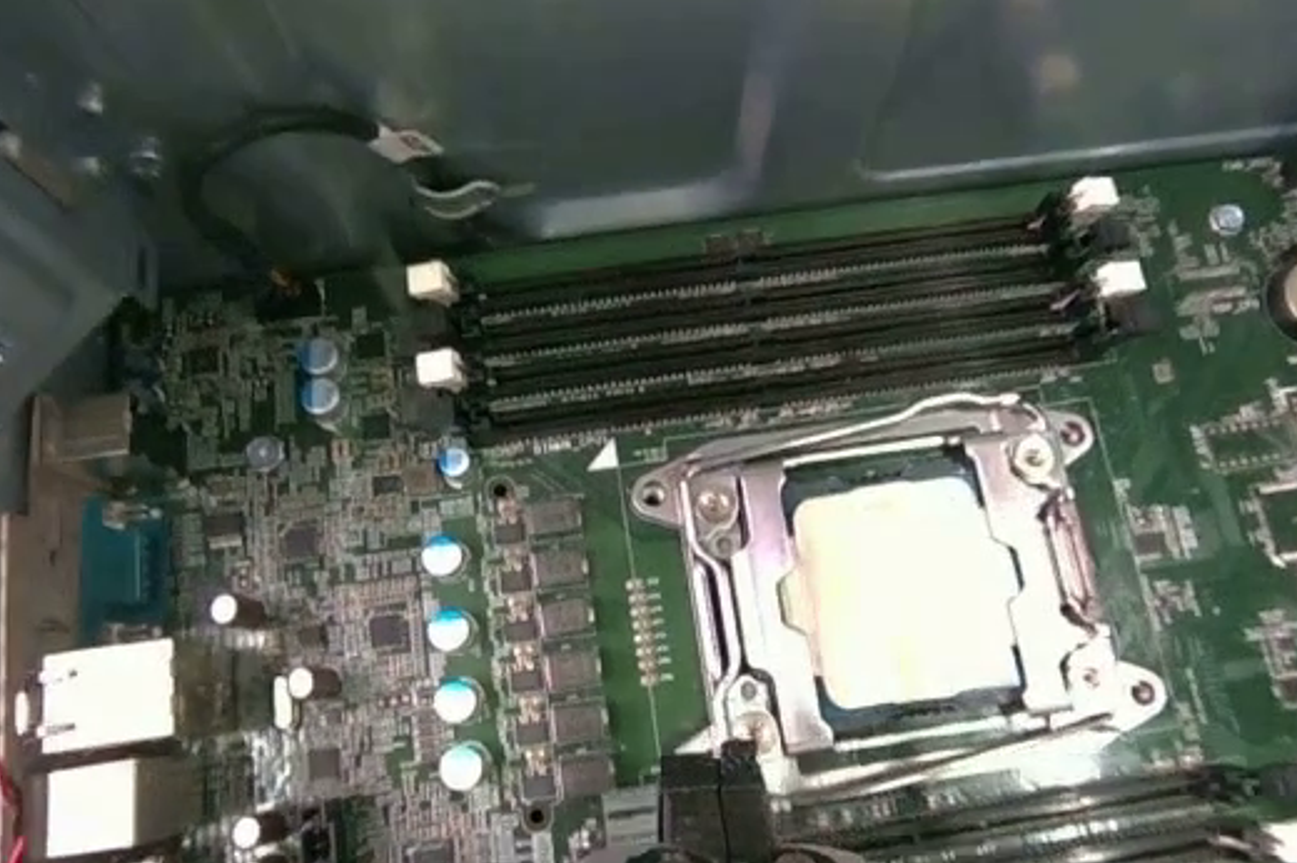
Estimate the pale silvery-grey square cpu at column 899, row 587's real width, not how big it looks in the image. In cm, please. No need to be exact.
5 cm

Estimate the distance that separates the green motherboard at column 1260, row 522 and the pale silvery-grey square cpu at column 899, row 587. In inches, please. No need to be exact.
3 in

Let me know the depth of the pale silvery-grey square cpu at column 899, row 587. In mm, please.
201 mm

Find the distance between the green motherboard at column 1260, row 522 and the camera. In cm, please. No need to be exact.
22 cm

